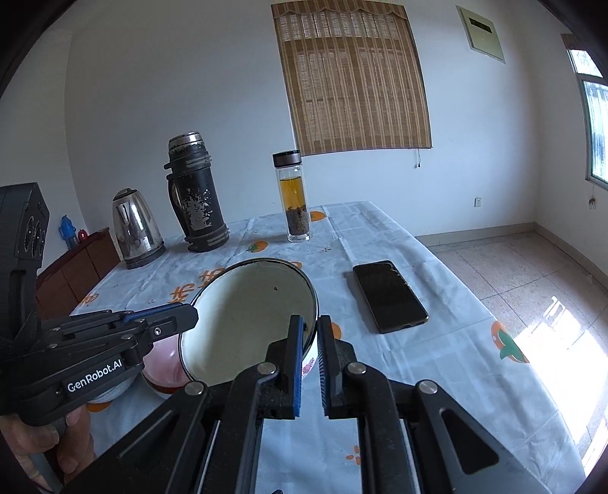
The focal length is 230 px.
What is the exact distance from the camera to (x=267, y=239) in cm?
61.6

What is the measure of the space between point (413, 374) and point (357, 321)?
11.2 centimetres

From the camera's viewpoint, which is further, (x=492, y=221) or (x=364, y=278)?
(x=492, y=221)

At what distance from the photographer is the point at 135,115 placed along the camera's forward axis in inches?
53.68

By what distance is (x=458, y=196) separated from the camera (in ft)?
6.05

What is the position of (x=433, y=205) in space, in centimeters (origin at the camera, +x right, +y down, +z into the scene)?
(117.3, -52.6, 189.3)

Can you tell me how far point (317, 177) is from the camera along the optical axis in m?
1.81

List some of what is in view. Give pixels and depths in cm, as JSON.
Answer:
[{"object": "black phone", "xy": [389, 296], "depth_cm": 33.2}]

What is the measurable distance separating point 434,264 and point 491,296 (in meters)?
1.46

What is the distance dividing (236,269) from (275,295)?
0.129 ft

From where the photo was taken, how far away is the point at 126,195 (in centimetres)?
54.6

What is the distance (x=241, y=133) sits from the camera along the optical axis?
157.9 centimetres

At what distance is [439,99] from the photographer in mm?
1436

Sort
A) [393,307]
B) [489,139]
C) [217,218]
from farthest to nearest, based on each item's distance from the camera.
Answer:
[489,139] → [217,218] → [393,307]

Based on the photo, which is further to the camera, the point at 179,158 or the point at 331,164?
the point at 331,164

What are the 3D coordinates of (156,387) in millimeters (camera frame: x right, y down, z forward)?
(-154, 129, 177)

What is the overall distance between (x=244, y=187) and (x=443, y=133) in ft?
5.96

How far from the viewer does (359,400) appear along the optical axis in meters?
0.07
